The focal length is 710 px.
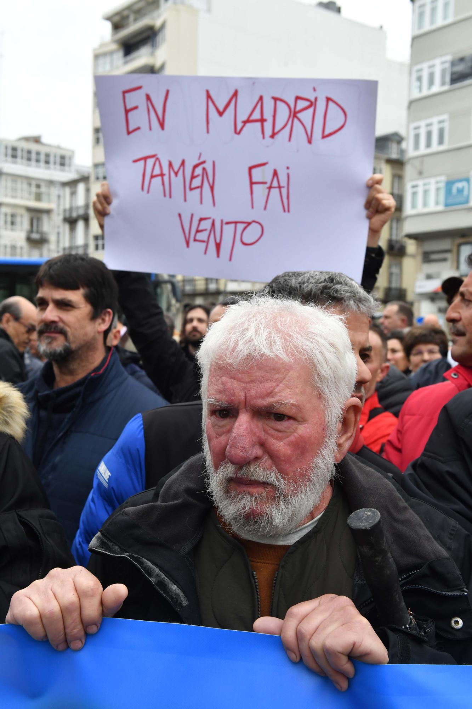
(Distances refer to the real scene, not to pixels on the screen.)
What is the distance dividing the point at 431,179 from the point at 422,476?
105ft

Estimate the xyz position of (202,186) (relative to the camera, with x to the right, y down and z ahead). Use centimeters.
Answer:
(-15, -73, 309)

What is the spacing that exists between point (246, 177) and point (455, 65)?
30803 mm

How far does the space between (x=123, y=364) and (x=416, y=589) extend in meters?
3.63

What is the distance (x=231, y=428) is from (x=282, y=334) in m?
0.25

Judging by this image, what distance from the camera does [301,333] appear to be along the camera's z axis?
1.69 metres

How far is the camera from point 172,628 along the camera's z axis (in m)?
1.50

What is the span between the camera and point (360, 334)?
7.47 ft

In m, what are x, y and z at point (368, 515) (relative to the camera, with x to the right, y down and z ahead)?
(0.25, 0.30, 1.32)

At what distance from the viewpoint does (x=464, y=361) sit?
2.90m

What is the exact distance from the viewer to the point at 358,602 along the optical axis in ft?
5.29

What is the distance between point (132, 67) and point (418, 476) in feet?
162

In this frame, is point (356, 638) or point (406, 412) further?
point (406, 412)

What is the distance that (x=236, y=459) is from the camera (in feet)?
5.24

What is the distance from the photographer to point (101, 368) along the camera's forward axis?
10.8ft

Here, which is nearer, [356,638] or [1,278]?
[356,638]

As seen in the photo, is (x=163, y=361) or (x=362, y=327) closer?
(x=362, y=327)

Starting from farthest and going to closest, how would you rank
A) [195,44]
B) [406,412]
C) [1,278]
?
[195,44] > [1,278] > [406,412]

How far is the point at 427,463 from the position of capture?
2.04 meters

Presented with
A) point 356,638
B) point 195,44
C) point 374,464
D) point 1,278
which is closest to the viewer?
point 356,638

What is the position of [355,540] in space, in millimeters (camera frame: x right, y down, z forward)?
(226, 351, 1347)

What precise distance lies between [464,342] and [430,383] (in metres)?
2.23

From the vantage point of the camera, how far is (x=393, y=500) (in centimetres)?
177
